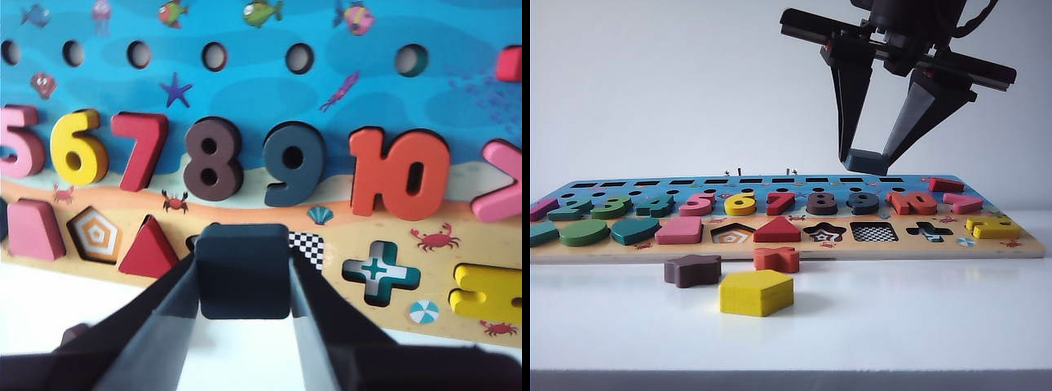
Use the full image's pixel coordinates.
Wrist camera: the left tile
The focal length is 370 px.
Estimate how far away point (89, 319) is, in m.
0.261
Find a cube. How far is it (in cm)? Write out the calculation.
Position in the image: (243, 271)
Edges: (242, 225), (242, 318)
Span in pixels = 318 - 225 = 93 px
Physical span: about 3.0 cm
Depth = focal length * physical span / span in pixels = 370 * 3.0 / 93 = 11.9 cm
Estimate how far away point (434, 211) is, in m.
0.178
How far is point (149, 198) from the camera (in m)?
0.225
